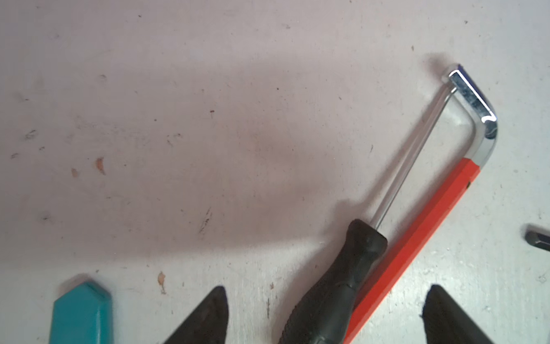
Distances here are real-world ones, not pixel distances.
Between the point at column 215, row 330 and the point at column 378, row 20, the distance is 152 mm.
Between the point at column 241, row 199 and the point at column 527, row 298, the distance is 178 mm.
Between the point at column 532, row 113 and the point at column 92, row 168, the distance is 245 mm.
Of the point at column 215, row 330 and the point at column 527, row 298, the one sitting further away is the point at column 527, row 298.
The point at column 1, row 78 appears at a camera distance of 158 mm.
